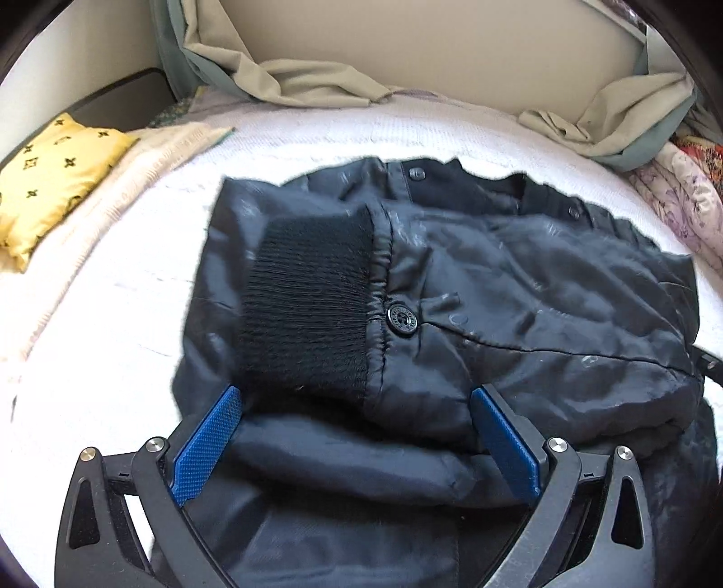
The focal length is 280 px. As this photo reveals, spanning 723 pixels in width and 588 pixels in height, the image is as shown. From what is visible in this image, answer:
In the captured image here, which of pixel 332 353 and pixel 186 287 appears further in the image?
pixel 186 287

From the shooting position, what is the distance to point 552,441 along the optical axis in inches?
2.48

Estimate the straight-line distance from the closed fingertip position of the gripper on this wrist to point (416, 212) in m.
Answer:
0.100

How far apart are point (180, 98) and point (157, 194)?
0.677m

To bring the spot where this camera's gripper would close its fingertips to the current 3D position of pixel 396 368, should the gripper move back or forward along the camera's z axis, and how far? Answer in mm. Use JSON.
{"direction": "back", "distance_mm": 30}

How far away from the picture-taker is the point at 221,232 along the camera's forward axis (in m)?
0.148

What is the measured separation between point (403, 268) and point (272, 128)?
44.8cm

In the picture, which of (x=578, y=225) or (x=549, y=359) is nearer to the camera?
(x=549, y=359)

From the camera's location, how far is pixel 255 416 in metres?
0.104

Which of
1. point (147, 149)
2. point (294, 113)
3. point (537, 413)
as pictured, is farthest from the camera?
point (294, 113)

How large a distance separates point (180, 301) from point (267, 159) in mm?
240

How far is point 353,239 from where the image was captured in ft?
0.429

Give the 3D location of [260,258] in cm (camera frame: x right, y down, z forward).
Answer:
(-4.3, -2.3, 12.5)

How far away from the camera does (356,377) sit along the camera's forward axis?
0.098 m

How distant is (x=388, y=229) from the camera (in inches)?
5.19

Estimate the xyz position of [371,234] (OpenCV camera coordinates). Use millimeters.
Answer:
(9, -36, 132)

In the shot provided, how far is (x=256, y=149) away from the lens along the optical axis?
359mm

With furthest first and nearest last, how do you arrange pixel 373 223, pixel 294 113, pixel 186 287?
pixel 294 113, pixel 186 287, pixel 373 223

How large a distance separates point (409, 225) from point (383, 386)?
0.277 feet

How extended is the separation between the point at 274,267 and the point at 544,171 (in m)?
0.462

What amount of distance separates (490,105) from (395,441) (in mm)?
845

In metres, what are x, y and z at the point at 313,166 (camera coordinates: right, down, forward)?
(-0.049, -0.175, 0.311)

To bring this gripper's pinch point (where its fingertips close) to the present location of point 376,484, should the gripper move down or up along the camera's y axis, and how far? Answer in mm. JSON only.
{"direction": "down", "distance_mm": 29}

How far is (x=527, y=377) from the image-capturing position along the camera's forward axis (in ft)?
0.329

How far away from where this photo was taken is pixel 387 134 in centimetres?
36.9

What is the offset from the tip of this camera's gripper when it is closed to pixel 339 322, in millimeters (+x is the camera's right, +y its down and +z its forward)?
(-5, -29, -21)
